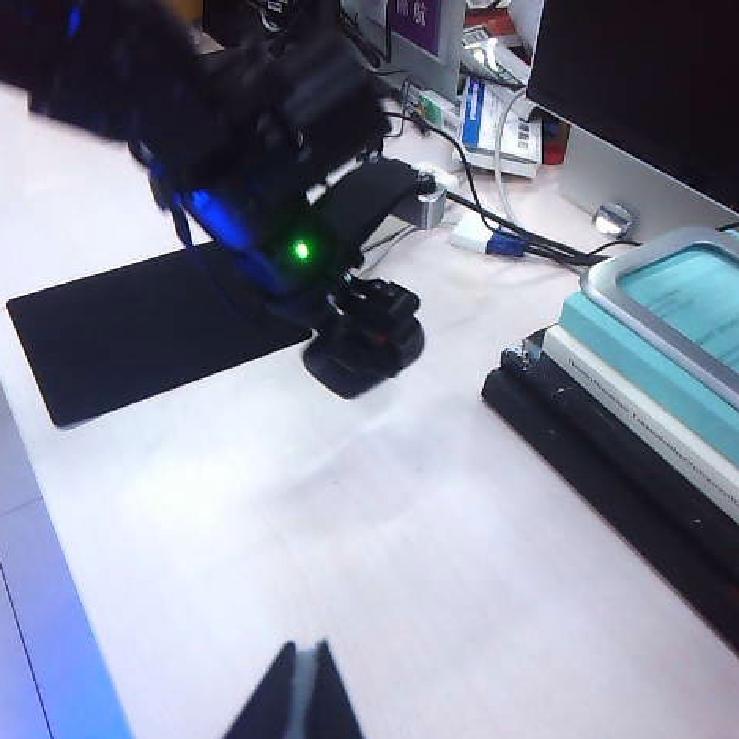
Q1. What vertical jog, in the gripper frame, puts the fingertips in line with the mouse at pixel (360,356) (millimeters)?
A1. down: 139 mm

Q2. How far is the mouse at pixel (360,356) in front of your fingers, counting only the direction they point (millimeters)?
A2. 320 mm

